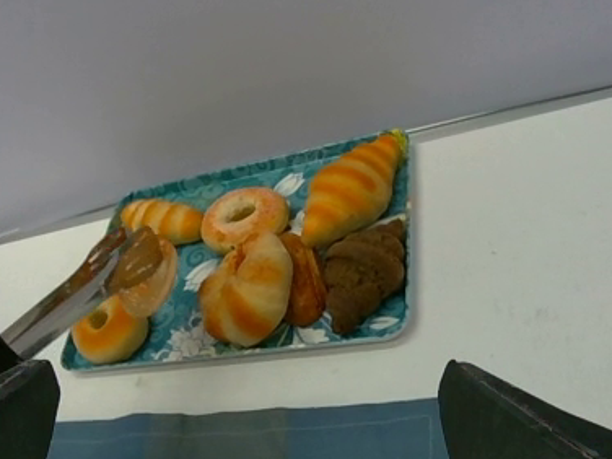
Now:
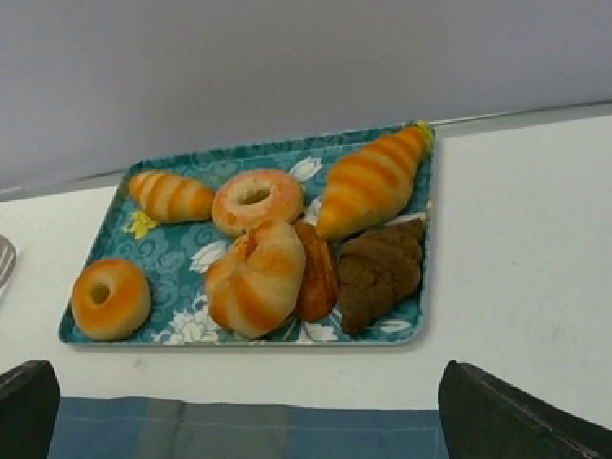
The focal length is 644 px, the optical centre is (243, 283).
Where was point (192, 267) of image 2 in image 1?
[187, 287]
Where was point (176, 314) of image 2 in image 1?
[173, 333]
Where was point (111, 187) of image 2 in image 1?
[104, 221]
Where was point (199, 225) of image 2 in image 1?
[190, 247]
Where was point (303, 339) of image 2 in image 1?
[296, 343]
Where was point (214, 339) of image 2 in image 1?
[211, 352]
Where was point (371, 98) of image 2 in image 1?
[346, 112]
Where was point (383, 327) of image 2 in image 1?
[372, 325]
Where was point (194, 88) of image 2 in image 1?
[176, 117]
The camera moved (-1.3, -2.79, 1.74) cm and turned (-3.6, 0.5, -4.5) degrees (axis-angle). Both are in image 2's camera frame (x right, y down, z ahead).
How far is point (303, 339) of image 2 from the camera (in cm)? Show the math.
In image 1: (296, 343)
Lens distortion: small
With the camera's turn undone = (296, 343) rotated by (3.6, -0.5, 4.5) degrees = (287, 306)
Disparity in y = 306 - 339 = -33 px
Pixels from centre = 306 - 283 = 23 px
Depth = (focal length * move down - pixels from centre * move ahead) / disparity = (644 * (-2.79) - 23 * 1.74) / (-33) = (-1796.76 - 40.02) / (-33) = -1836.78 / (-33) = 55.7 cm
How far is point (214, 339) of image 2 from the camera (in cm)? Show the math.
In image 1: (211, 352)
Lens distortion: small
With the camera's turn undone = (211, 352) rotated by (3.6, -0.5, 4.5) degrees = (202, 308)
Disparity in y = 308 - 339 = -31 px
Pixels from centre = 308 - 283 = 25 px
Depth = (focal length * move down - pixels from centre * move ahead) / disparity = (644 * (-2.79) - 25 * 1.74) / (-31) = (-1796.76 - 43.5) / (-31) = -1840.26 / (-31) = 59.4 cm
